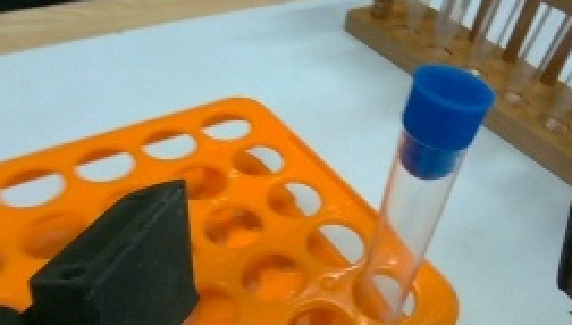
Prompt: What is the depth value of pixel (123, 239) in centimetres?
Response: 7.7

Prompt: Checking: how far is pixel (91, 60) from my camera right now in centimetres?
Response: 30.8

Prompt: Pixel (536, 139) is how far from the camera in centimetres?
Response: 26.2

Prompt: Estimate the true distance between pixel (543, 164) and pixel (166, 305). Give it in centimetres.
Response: 24.1

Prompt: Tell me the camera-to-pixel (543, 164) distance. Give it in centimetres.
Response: 26.2

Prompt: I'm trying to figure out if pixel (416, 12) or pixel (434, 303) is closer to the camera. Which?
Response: pixel (434, 303)

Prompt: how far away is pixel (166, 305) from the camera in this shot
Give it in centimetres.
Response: 8.7

